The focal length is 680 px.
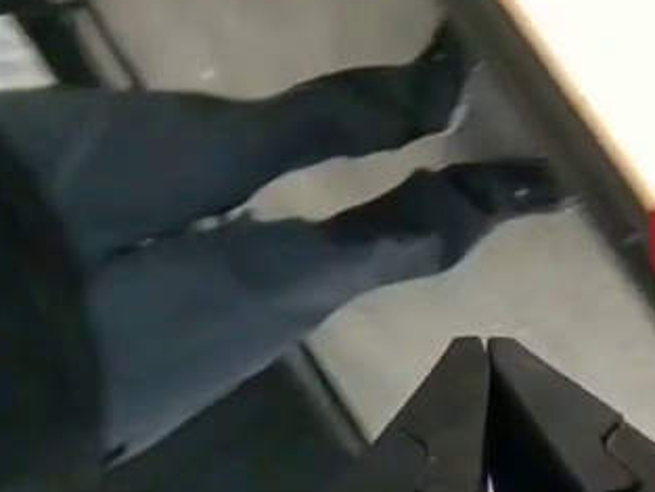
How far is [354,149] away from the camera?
1072mm

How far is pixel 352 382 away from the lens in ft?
5.351

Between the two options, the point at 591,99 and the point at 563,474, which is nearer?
the point at 563,474

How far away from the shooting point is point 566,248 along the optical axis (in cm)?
104.8

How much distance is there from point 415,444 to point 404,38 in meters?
1.268

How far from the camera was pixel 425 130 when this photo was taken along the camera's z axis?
118.4cm

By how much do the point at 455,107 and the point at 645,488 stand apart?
3.869ft

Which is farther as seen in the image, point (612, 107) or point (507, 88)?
point (507, 88)

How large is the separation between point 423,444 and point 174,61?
6.243ft

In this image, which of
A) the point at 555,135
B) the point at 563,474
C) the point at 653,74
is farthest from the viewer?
the point at 555,135

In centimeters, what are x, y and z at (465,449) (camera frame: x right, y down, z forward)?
(1.4, 2.0, 6.7)

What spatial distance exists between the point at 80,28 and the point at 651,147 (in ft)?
7.285

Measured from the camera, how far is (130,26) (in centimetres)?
194.9

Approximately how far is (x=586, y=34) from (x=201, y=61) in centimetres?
167.5

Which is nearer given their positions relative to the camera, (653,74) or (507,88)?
(653,74)

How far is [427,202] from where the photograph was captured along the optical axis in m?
1.019

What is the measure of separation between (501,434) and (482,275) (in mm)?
1147

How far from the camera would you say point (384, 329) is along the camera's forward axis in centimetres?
147.2

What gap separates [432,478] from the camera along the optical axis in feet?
0.201

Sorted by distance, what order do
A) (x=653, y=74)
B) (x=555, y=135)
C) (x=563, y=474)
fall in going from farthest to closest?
(x=555, y=135) → (x=653, y=74) → (x=563, y=474)

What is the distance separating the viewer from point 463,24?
218mm

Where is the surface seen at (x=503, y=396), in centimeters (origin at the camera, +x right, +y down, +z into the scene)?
(2.2, 1.9, 8.3)

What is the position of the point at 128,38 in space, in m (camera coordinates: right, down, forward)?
(-0.540, -0.575, 1.983)
